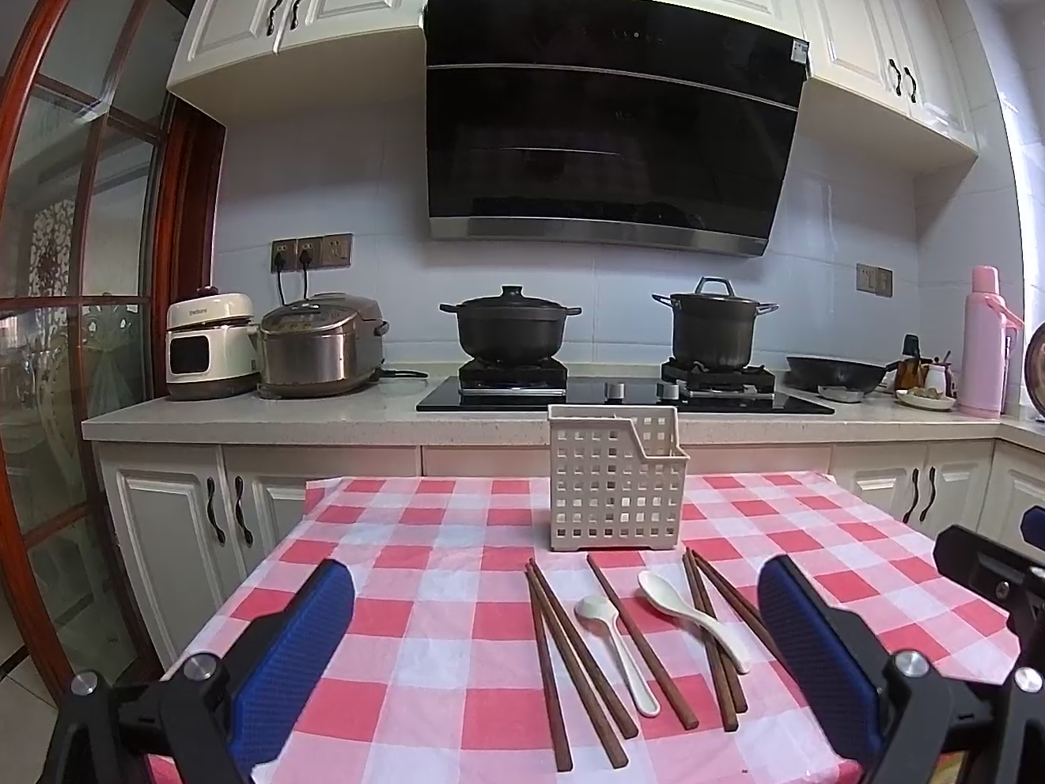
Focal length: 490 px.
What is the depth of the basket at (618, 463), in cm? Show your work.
Real size ≈ 14.0 cm
Edge pixels: (551, 478), (684, 476)
Size in pixels = √((684 - 551)² + (478 - 476)²) = 133 px
Distance from the camera = focal length · real size / size in pixels = 490 · 14.0 / 133 = 51.6 cm
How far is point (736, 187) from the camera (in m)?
1.08
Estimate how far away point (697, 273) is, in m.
1.30
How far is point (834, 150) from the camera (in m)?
1.25
